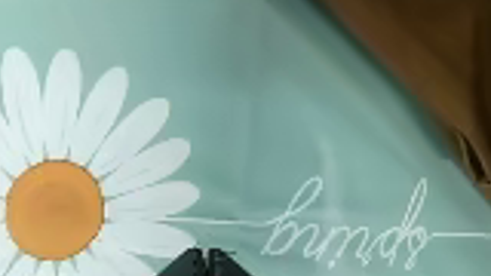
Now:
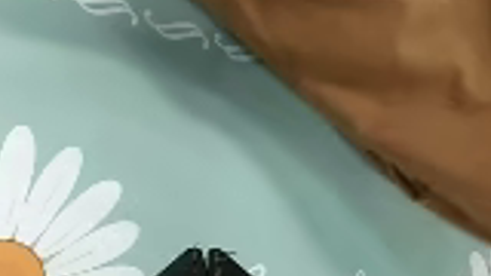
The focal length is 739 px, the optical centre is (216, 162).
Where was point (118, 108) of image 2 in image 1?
[160, 27]
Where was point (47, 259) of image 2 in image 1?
[102, 177]
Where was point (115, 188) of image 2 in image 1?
[164, 106]
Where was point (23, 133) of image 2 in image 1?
[68, 56]
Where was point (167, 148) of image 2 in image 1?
[213, 64]
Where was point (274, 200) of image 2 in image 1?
[328, 111]
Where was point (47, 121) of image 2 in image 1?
[90, 43]
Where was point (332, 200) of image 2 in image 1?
[389, 109]
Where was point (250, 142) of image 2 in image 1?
[298, 54]
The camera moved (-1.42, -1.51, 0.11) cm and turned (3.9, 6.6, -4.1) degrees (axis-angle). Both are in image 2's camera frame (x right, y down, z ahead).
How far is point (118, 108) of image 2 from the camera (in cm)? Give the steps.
In image 1: (160, 27)
Lens distortion: small
Corrected for the turn = (160, 27) rotated by (-3.9, -6.6, 4.1) degrees = (82, 70)
Shift in y = 70 - 108 = -38 px
Pixels from centre = 70 - 162 = -92 px
Depth = (focal length × move down - pixels from centre × move ahead) / shift = (739 × (-1.51) - (-92) × 0.11) / (-38) = (-1115.89 - (-10.12)) / (-38) = -1105.77 / (-38) = 29.1 cm
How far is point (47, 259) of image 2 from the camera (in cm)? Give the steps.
In image 1: (102, 177)
Lens distortion: small
Corrected for the turn = (102, 177) rotated by (-3.9, -6.6, 4.1) degrees = (10, 217)
Shift in y = 217 - 259 = -42 px
Pixels from centre = 217 - 162 = 55 px
Depth = (focal length × move down - pixels from centre × move ahead) / shift = (739 × (-1.51) - 55 × 0.11) / (-42) = (-1115.89 - 6.05) / (-42) = -1121.94 / (-42) = 26.7 cm
